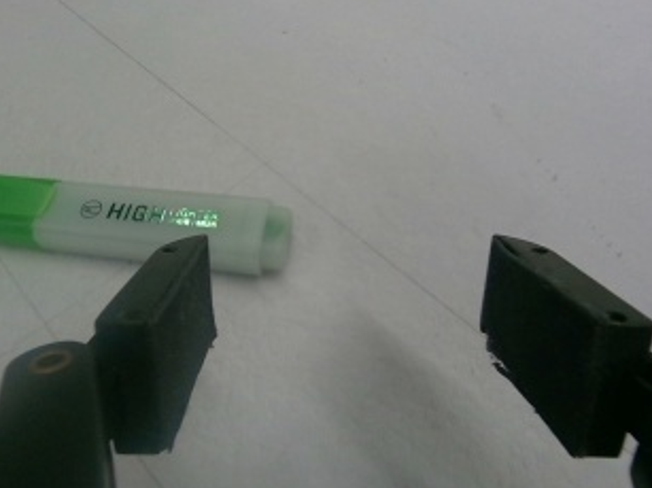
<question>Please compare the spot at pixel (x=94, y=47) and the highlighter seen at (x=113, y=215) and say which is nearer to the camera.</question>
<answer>The highlighter seen at (x=113, y=215).</answer>
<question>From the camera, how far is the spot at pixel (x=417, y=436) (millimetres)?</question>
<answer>About 130 millimetres.</answer>
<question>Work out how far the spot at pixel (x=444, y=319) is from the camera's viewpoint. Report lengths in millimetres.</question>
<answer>About 148 millimetres.</answer>
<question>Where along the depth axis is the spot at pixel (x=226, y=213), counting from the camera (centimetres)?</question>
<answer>About 14.7 centimetres.</answer>
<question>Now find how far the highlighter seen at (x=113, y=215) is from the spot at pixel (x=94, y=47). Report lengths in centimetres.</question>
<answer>About 11.7 centimetres.</answer>
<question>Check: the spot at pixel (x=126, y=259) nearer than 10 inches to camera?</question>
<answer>Yes.</answer>
